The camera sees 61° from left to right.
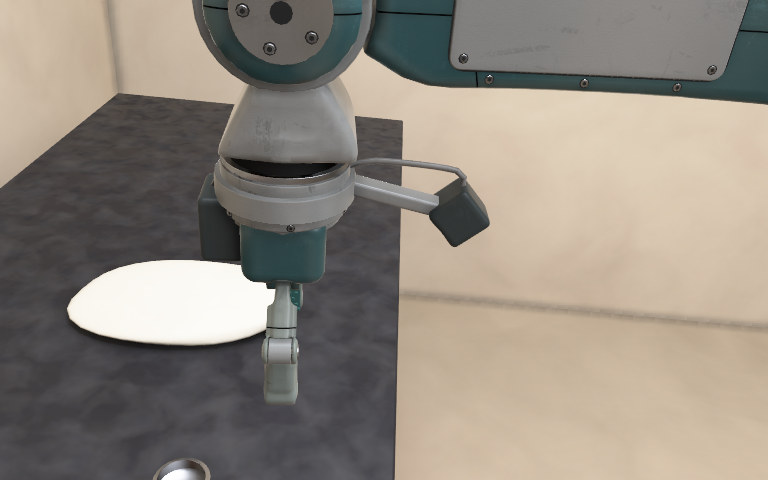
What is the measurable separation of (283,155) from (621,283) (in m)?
2.35

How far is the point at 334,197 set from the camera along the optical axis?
0.998 ft

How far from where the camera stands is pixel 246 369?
76.8 cm

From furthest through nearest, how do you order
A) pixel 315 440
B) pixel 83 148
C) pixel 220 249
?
pixel 83 148, pixel 315 440, pixel 220 249

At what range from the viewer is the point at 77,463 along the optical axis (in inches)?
24.96

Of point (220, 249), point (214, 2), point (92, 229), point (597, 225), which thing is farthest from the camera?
point (597, 225)

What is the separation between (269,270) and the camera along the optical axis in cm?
31.9

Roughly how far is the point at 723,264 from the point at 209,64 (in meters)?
1.94

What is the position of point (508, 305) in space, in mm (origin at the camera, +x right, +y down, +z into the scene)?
(478, 251, 2483)

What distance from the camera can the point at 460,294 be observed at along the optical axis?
247.7 centimetres

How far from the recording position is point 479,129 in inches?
84.14

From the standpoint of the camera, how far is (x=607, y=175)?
2.21 metres

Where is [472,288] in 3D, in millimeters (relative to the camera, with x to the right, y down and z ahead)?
(336, 184, 2461)

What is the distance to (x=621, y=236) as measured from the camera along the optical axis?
7.625ft

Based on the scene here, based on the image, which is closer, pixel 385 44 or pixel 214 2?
pixel 214 2

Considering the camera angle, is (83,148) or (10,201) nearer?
(10,201)

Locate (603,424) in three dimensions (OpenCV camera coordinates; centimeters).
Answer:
(67.4, 56.6, 198.7)

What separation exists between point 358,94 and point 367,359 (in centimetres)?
143.1

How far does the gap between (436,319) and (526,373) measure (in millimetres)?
385

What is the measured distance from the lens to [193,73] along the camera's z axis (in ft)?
6.80

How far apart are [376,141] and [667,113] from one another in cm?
116.6

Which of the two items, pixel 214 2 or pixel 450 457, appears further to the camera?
pixel 450 457

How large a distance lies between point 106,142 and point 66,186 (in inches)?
7.79
